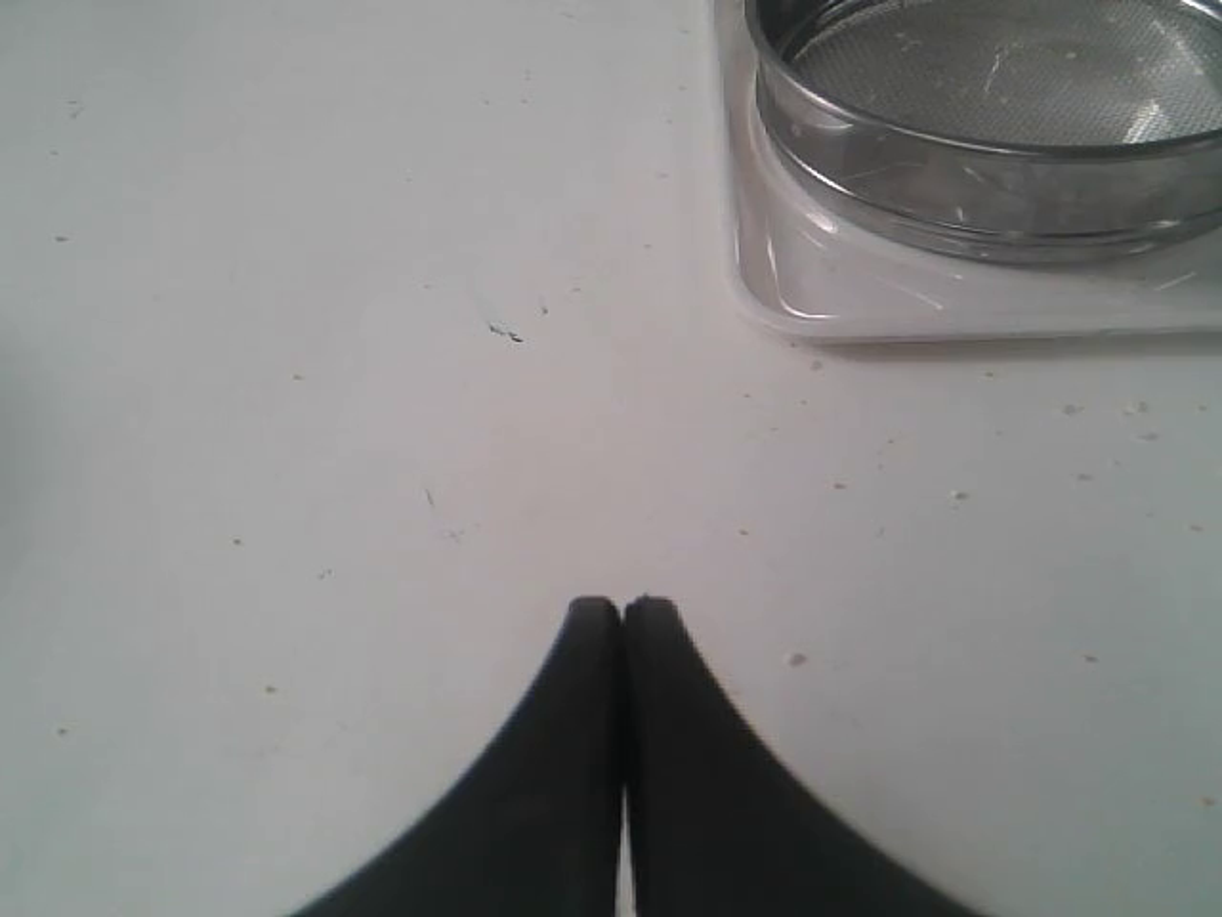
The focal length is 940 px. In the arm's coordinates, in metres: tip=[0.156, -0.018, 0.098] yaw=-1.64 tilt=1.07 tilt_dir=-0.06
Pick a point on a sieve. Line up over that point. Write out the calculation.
Sieve: pixel (927, 148)
Where the gripper would land: (622, 893)
Offset right in the picture ~ 0.096 m
Offset up in the picture ~ 0.197 m
Picture right, in the arm's axes = (cos(yaw), sin(yaw)) = (cos(-1.64), sin(-1.64)) = (-0.069, -0.998)
Picture up, in the arm's axes = (-sin(yaw), cos(yaw)) = (0.998, -0.069)
Move = offset right * picture right + offset up * picture up = 0.096 * (-0.069, -0.998) + 0.197 * (0.998, -0.069) = (0.190, -0.109) m
Goal = tip + move = (0.156, -0.018) + (0.190, -0.109) = (0.346, -0.127) m
Length of the move = sqrt(0.190**2 + (-0.109)**2) = 0.219 m
Lined up to begin with (within 0.02 m)? 0.219 >= 0.02, so no
